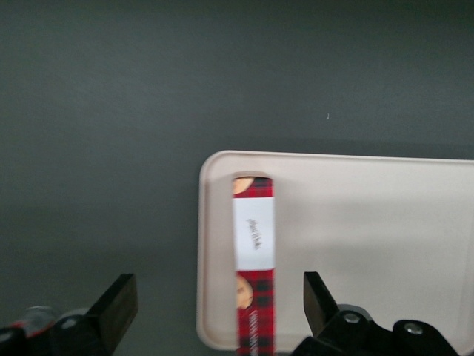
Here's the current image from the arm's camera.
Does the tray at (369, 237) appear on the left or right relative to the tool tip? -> right
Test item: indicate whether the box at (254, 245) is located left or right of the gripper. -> right
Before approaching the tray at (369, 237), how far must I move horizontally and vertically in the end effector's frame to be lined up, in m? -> right 0.182 metres and down 0.053 metres
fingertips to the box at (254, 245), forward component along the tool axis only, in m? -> approximately 0.116 metres
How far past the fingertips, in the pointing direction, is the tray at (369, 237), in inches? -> approximately 7.8 inches
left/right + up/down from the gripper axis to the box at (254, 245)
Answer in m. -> right 0.028 metres and down 0.029 metres
